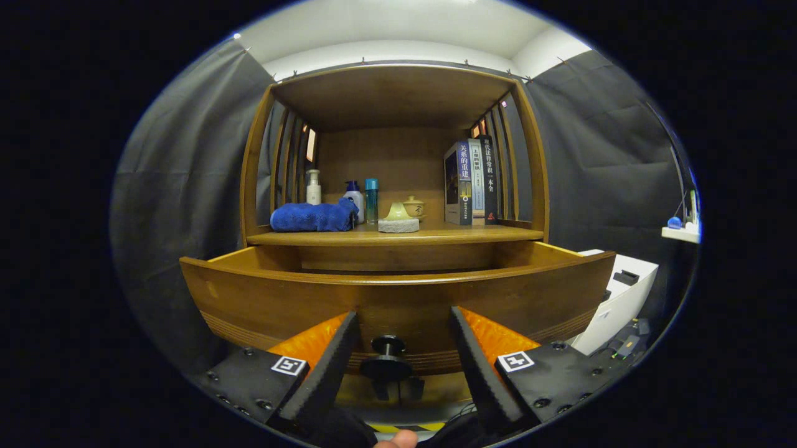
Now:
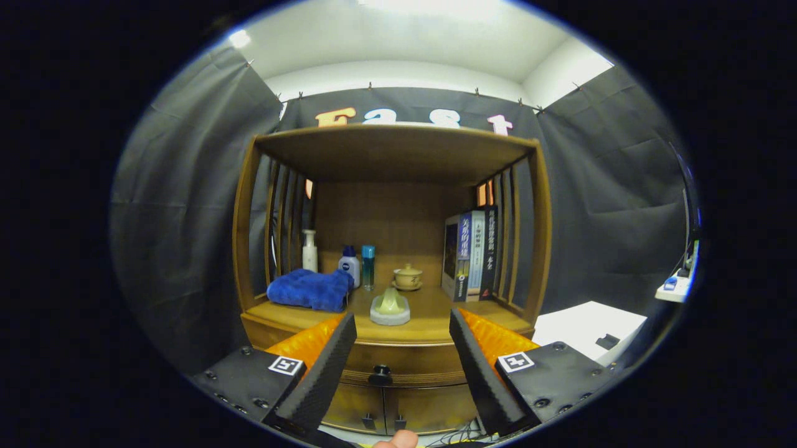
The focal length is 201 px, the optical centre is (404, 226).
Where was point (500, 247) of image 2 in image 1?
[498, 173]
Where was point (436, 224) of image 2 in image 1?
[435, 163]
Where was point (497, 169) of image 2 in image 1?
[486, 107]
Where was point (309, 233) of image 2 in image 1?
[313, 172]
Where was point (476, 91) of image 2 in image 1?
[465, 62]
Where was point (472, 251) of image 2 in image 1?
[473, 173]
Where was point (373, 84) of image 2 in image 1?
[366, 59]
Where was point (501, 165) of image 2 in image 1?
[490, 102]
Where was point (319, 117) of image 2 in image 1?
hidden
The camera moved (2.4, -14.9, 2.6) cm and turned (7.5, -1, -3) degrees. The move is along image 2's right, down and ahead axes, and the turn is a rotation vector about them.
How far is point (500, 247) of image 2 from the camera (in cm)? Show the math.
Match in image 1: (498, 173)
Lens distortion: too large to triangulate
Estimated depth ≈ 45.6 cm
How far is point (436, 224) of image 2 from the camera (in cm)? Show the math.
Match in image 1: (435, 163)
Lens distortion: too large to triangulate
Estimated depth ≈ 64.9 cm
